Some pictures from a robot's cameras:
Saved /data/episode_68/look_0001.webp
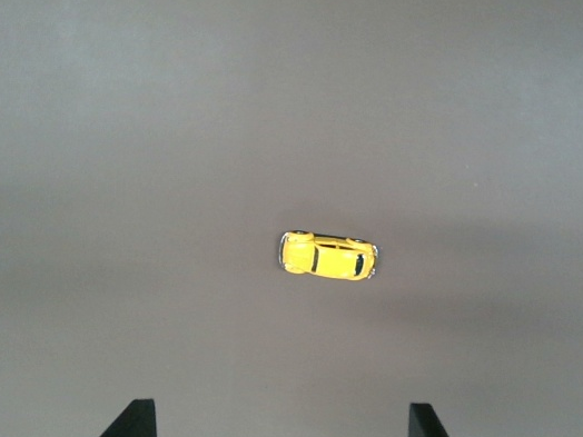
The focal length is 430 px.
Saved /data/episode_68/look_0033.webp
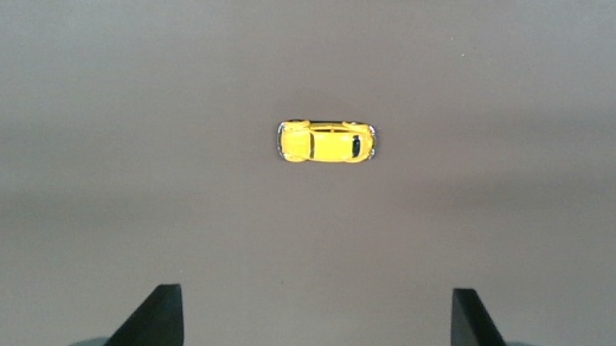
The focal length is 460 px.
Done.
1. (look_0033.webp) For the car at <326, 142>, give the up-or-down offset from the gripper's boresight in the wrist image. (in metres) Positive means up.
0.006
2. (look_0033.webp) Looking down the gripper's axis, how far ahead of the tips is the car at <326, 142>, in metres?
0.350
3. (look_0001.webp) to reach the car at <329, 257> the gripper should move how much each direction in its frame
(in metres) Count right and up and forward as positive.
[0.031, 0.021, 0.314]
